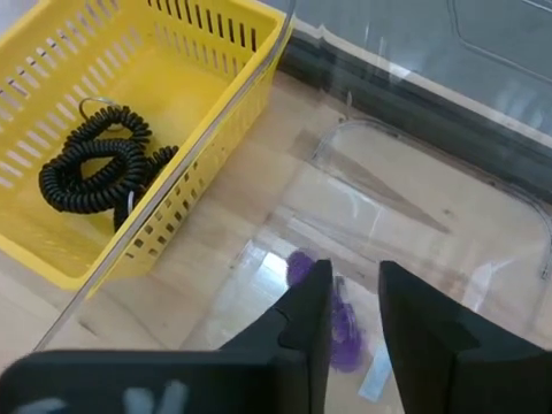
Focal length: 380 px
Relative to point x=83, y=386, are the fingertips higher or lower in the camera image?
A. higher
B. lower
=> A.
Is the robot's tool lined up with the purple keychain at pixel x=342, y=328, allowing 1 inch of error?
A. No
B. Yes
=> A.
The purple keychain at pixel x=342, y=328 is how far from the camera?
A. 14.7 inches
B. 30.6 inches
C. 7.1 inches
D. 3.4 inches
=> C.
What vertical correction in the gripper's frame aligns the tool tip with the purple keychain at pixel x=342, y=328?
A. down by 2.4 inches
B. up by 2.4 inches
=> A.
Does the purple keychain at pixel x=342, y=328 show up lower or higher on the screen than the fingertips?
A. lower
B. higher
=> A.
